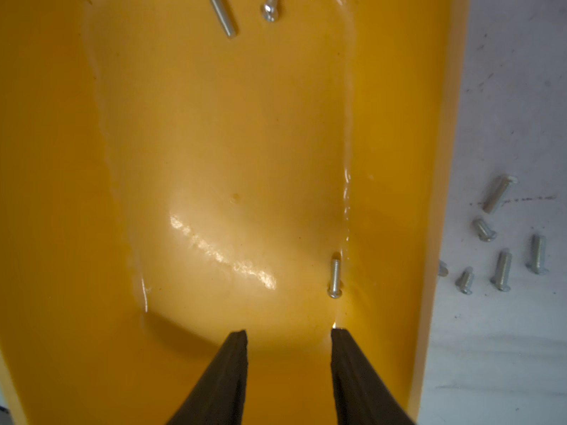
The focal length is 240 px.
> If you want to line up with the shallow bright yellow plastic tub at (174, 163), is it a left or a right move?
Pretty sure it's left.
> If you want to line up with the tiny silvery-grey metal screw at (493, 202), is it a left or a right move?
Pretty sure it's right.
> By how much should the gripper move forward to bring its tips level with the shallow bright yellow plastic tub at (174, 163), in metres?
The shallow bright yellow plastic tub at (174, 163) is 0.071 m ahead.
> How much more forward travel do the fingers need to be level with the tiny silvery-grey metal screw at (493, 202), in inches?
That'd be 2.9 in.
